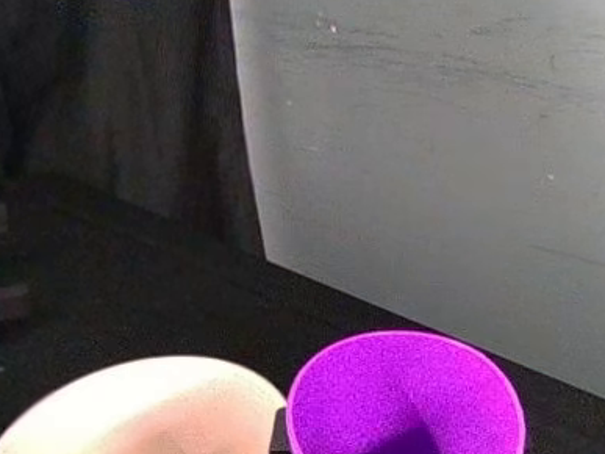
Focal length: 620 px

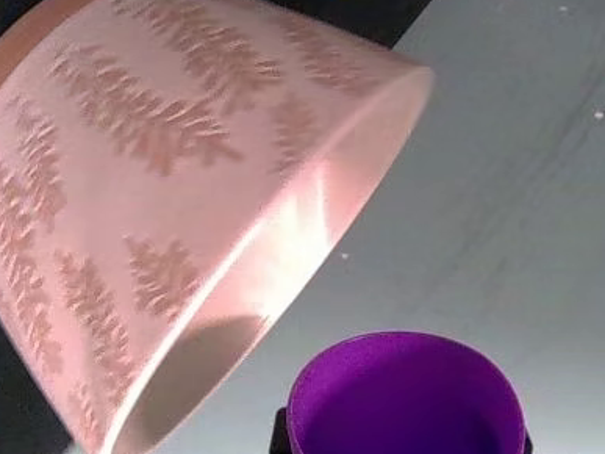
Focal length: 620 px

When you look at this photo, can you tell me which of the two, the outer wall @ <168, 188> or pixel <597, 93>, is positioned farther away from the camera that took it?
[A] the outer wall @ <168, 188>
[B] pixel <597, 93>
B
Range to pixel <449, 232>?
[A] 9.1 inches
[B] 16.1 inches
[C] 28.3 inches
C
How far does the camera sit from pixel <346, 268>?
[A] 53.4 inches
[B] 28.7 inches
B
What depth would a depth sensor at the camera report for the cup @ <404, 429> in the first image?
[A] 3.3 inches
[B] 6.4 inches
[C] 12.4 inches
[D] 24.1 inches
B
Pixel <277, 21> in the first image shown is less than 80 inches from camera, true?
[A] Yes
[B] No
A
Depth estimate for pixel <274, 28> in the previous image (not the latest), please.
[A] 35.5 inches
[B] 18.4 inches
A
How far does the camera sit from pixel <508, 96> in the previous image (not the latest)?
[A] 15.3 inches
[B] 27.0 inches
B
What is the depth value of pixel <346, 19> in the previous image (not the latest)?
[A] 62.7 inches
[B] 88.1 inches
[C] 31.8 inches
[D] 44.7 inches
C
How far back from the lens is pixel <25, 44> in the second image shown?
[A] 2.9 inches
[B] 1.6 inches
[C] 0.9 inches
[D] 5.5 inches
D
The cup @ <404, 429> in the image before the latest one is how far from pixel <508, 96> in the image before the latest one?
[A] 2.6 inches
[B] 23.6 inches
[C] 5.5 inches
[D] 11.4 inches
B
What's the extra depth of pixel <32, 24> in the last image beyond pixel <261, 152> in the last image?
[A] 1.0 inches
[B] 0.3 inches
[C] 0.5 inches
A
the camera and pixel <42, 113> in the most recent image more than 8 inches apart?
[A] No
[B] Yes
A
